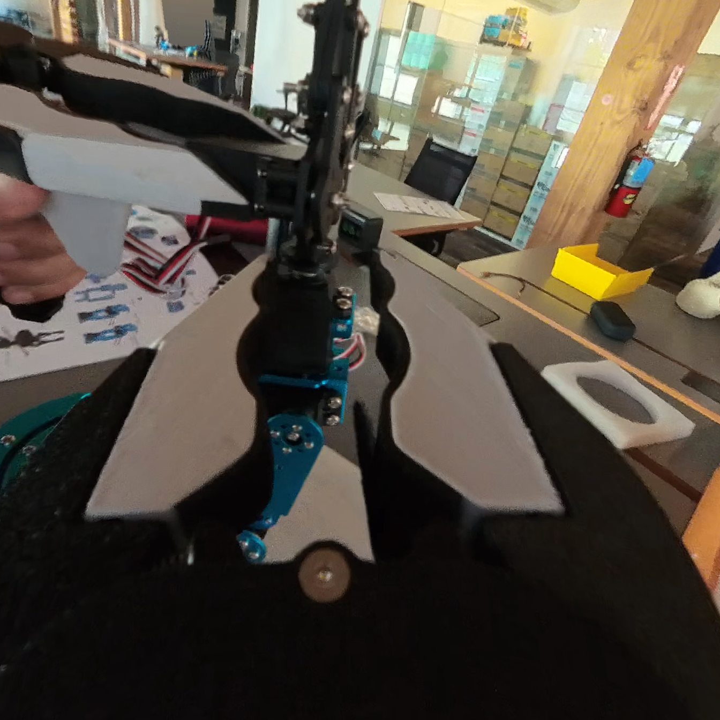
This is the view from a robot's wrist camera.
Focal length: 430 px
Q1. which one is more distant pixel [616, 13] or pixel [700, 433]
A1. pixel [616, 13]

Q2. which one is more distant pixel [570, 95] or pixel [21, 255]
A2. pixel [570, 95]

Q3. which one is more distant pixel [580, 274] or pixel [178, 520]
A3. pixel [580, 274]

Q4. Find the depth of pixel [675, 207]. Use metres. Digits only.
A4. 3.90

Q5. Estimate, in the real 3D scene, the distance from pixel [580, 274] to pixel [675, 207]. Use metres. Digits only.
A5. 3.31

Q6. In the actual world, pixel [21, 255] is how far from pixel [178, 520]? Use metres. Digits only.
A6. 0.17

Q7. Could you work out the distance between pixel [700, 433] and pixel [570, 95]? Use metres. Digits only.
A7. 4.14

